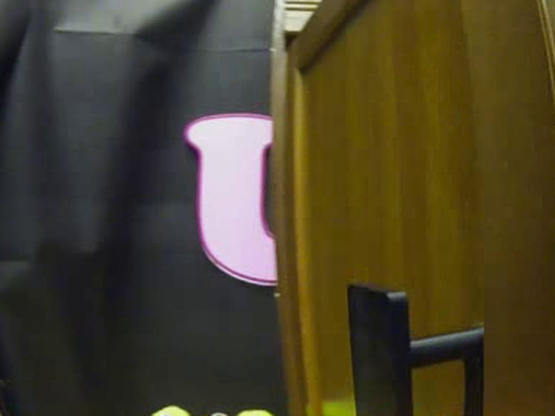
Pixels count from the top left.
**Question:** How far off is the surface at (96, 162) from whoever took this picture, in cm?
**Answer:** 62.6 centimeters.

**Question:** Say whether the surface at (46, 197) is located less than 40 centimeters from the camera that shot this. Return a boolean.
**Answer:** False

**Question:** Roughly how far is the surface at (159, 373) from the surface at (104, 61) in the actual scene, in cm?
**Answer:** 54.1 centimeters.

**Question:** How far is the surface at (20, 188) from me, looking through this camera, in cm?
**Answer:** 54.1 centimeters.

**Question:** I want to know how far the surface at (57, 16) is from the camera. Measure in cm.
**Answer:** 58.3 centimeters.

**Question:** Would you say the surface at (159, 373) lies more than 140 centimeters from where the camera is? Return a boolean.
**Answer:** False

